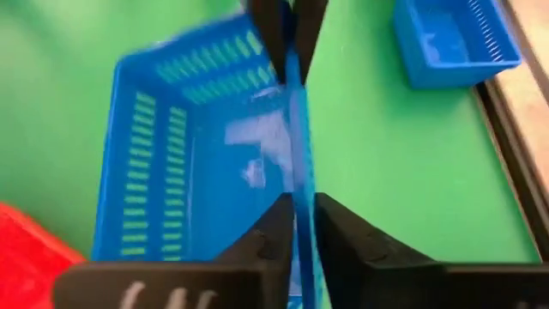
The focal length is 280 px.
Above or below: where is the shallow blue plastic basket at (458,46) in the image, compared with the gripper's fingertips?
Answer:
Above.
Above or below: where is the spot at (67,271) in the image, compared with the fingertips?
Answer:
Below.
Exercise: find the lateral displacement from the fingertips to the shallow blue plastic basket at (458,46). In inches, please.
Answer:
Right by 9.8 inches.
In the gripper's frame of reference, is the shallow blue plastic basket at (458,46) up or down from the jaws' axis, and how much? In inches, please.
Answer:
Up by 2.5 inches.
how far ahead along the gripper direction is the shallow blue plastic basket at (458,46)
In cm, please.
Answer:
Around 32.7 centimetres.
